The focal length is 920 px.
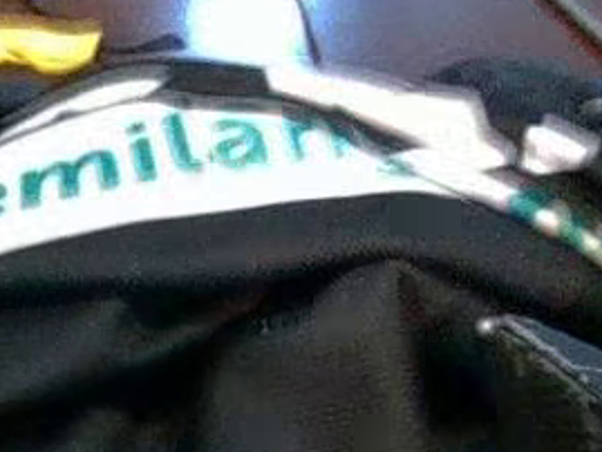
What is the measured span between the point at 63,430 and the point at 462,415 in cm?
4.6

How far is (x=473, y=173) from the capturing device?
0.13 meters

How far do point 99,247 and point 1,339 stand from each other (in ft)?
0.05

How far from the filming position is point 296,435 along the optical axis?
10.1 cm

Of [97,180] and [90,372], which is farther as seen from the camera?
[97,180]

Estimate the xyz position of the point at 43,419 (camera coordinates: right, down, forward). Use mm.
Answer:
(-30, 23, 104)

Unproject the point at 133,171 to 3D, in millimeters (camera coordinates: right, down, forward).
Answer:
(-26, -8, 138)

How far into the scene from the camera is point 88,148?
0.467 ft

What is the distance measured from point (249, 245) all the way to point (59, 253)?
0.02 metres

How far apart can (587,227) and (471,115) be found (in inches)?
1.00

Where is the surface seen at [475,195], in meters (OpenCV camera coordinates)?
(0.022, -0.004, 0.126)

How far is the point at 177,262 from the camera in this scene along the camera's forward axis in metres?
0.11

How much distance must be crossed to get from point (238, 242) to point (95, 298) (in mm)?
19

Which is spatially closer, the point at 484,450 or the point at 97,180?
the point at 484,450

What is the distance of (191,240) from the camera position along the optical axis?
0.11 m

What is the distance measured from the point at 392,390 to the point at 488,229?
0.095 ft

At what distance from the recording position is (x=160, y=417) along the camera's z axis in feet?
0.36

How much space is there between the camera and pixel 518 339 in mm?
104

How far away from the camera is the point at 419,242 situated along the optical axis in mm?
116

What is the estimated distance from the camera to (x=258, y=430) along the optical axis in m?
0.10
